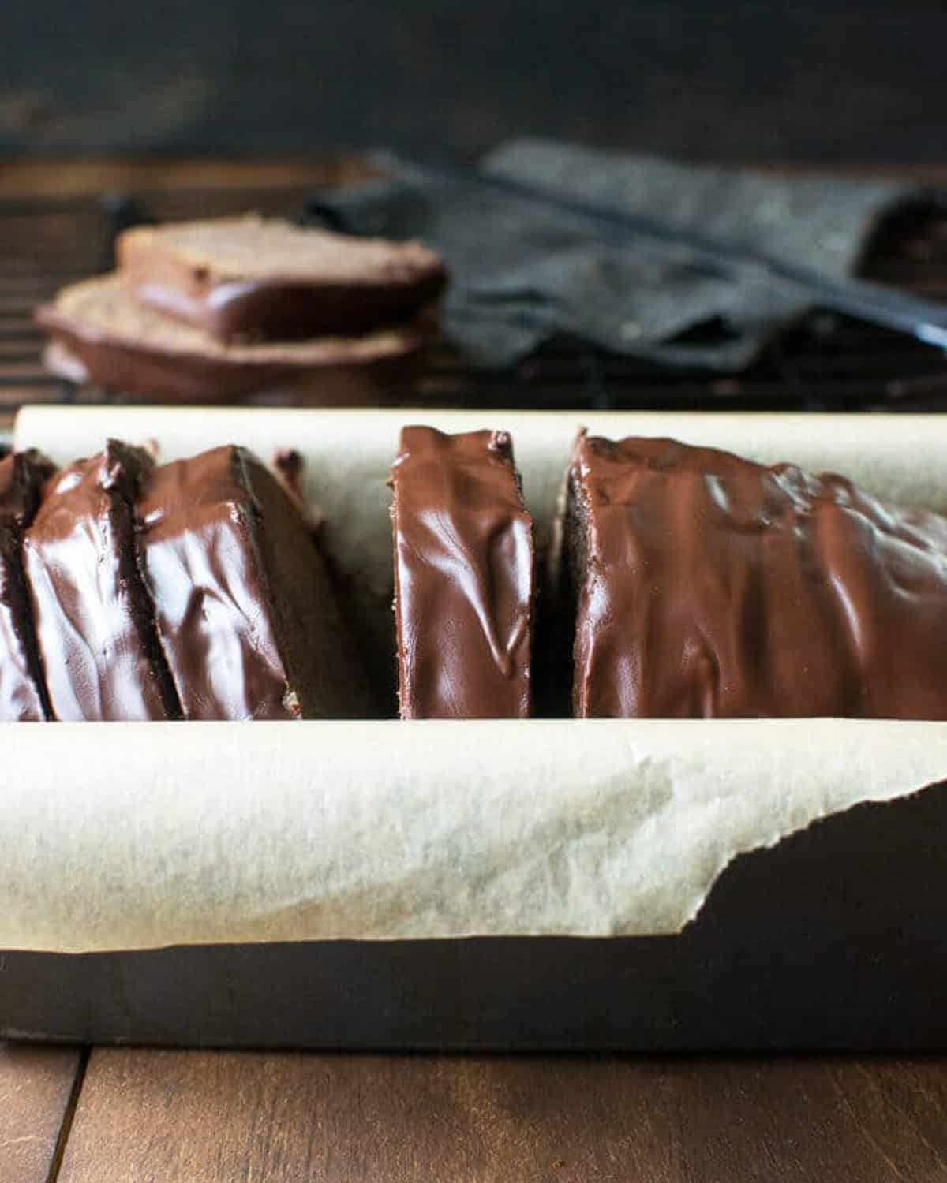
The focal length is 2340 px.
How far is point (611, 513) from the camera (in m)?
0.502
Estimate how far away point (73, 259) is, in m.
0.847
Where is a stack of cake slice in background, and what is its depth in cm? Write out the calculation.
Position in the image: (246, 314)
Endpoints: (40, 324), (438, 296)
Size in pixels = √((438 - 40)² + (324 - 296)²) = 399 px
Physical size ≈ 12.3 cm
Distance from the camera = focal length × physical size / size in pixels = 2340 × 12.3 / 399 = 72.1 cm
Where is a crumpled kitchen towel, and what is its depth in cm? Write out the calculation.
Position in the image: (601, 276)
Endpoints: (308, 214), (923, 200)
Size in pixels = √((923 - 308)² + (214 - 200)²) = 615 px
Physical size ≈ 21.5 cm
Distance from the camera = focal length × physical size / size in pixels = 2340 × 21.5 / 615 = 81.8 cm
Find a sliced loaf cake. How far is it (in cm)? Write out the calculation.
Position in the image: (462, 576)
Endpoints: (454, 437), (469, 716)
Size in pixels = √((469 - 454)² + (716 - 437)²) = 279 px
Physical size ≈ 5.9 cm
Distance from the camera = focal length × physical size / size in pixels = 2340 × 5.9 / 279 = 49.5 cm
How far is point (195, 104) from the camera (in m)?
1.013
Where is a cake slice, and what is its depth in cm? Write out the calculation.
Position in the image: (196, 355)
Endpoints: (50, 337), (402, 366)
Size in pixels = √((402 - 50)² + (366 - 337)²) = 353 px
Physical size ≈ 10.9 cm
Distance from the camera = focal length × physical size / size in pixels = 2340 × 10.9 / 353 = 72.3 cm
